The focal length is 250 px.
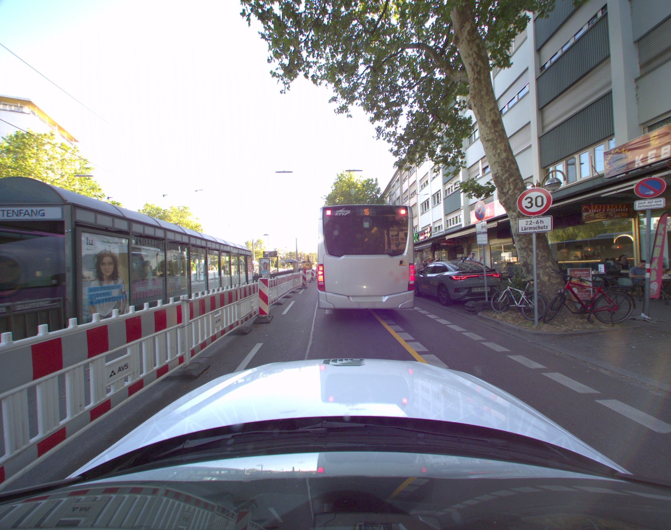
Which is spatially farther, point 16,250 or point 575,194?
point 575,194

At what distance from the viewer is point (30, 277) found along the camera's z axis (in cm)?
578

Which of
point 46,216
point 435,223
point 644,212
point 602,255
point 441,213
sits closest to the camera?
point 46,216

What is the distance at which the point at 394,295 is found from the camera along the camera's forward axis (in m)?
6.35

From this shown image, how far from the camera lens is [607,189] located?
736 cm

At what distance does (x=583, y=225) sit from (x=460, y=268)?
8489mm

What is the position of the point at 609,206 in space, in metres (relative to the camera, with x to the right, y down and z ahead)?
(9.09, -1.90, 8.48)

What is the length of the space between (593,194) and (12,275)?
50.3 feet

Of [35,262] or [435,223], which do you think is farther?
[435,223]

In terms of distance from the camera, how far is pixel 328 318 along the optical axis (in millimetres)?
6165

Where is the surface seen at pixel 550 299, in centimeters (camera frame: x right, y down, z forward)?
(486, 82, 581)

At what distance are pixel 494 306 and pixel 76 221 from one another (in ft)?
32.7

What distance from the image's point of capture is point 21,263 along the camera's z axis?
18.5 ft

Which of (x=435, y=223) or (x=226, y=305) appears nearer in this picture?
(x=226, y=305)

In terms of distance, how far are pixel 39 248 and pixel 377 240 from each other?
8.12m

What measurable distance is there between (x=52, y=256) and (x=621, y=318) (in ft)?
43.2

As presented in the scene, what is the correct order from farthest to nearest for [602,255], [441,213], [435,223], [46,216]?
[435,223] > [441,213] > [602,255] > [46,216]

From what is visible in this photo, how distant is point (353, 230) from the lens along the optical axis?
6365 millimetres

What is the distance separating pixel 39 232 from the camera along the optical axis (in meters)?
5.96

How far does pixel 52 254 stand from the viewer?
6282 mm

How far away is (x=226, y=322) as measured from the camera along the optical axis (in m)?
5.11

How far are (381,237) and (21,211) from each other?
7010mm

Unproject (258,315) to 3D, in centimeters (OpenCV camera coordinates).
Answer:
(-234, 146, 721)
